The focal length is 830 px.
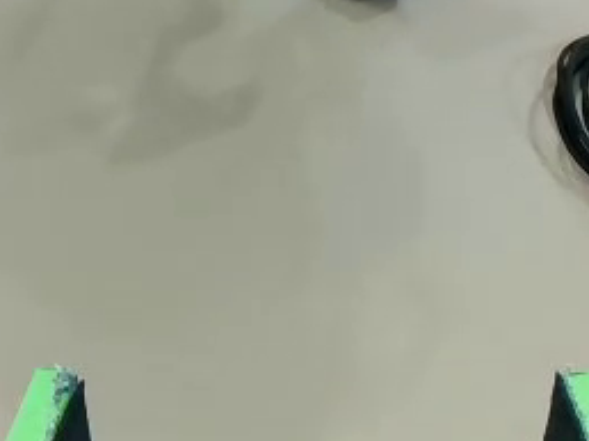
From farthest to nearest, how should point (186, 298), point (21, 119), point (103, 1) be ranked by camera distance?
point (103, 1) → point (21, 119) → point (186, 298)

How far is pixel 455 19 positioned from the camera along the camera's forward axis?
1.713 feet

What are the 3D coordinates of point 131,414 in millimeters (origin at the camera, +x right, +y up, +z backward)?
(-80, -96, -391)

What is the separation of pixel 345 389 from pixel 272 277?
0.070m

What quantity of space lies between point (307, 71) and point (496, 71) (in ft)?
0.407

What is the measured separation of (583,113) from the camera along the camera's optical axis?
48.8 centimetres

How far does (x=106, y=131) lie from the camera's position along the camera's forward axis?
452 mm

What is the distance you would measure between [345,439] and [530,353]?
0.114 m

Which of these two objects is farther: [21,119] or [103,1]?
[103,1]

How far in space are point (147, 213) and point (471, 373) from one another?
19.3 centimetres

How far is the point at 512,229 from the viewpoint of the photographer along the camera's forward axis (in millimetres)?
464

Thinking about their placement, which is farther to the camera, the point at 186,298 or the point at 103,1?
the point at 103,1

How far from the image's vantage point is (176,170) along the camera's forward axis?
44.9 cm

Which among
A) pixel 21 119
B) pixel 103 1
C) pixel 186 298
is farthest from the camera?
pixel 103 1

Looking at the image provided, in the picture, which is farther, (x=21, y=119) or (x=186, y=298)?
(x=21, y=119)

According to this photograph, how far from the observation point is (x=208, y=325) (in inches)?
16.39

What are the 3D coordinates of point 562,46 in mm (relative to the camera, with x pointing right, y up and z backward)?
(182, 116, -528)

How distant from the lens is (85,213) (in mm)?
431

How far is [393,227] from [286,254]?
63 mm

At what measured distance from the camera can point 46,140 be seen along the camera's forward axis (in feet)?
1.458

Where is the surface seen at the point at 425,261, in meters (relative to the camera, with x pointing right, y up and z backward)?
(0.072, -0.023, -0.448)

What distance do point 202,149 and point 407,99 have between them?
129mm

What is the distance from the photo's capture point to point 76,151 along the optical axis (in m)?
0.445
